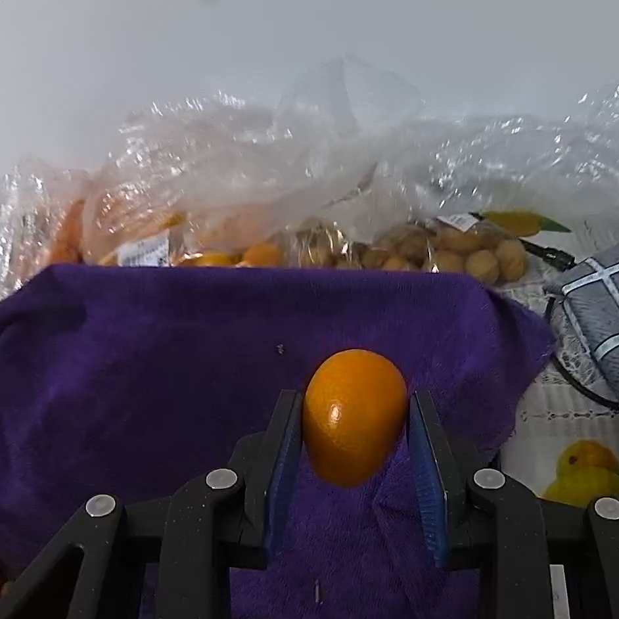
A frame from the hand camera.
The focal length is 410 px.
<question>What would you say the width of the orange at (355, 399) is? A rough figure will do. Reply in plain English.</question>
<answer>About 0.03 meters, judging by the image.</answer>
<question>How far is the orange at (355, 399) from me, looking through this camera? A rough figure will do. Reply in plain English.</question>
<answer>It's roughly 0.11 meters from the lens.</answer>
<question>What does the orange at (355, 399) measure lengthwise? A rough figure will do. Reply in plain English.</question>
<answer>It's 0.04 meters long.</answer>
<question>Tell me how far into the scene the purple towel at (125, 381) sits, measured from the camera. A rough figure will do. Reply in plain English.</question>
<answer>About 0.22 meters.</answer>
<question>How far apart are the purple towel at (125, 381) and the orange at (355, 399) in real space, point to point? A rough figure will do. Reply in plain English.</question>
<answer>0.19 meters</answer>
